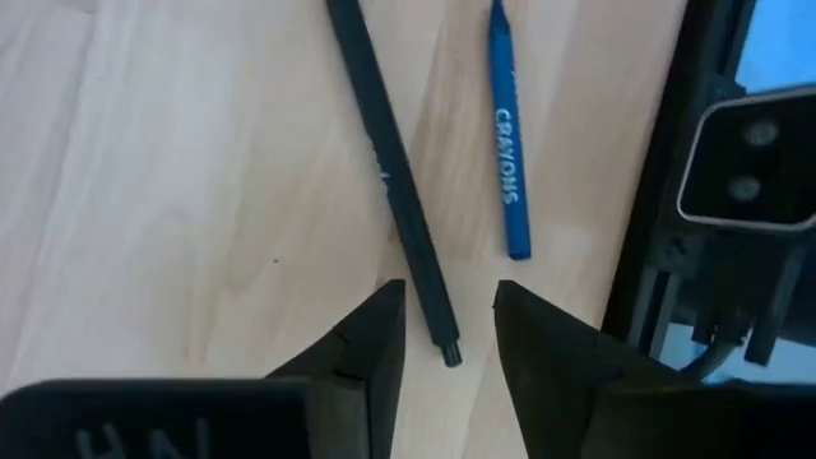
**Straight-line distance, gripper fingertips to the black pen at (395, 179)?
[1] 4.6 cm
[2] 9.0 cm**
[1]

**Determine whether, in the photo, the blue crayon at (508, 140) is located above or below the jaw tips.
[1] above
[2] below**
[1]

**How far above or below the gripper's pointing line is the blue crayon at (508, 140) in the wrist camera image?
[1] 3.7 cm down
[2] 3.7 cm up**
[2]

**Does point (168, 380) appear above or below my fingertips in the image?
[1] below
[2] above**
[1]

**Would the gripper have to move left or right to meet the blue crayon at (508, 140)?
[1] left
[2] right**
[2]

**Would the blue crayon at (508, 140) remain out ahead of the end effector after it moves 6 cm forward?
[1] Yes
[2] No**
[2]

